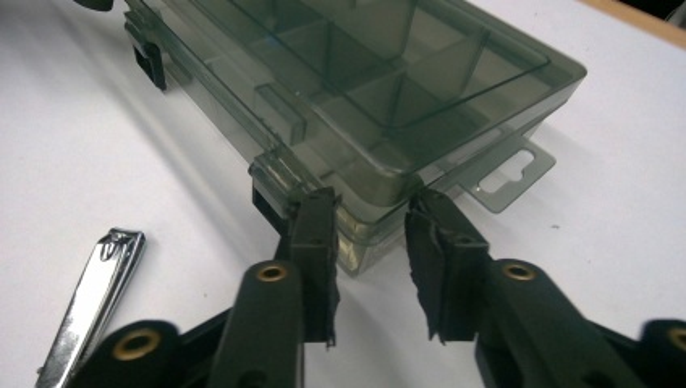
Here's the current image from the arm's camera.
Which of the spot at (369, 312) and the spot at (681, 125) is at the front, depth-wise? The spot at (369, 312).
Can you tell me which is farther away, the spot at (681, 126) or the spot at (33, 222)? The spot at (681, 126).
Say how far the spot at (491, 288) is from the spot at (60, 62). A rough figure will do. 0.24 m.
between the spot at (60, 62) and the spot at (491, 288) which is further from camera The spot at (60, 62).
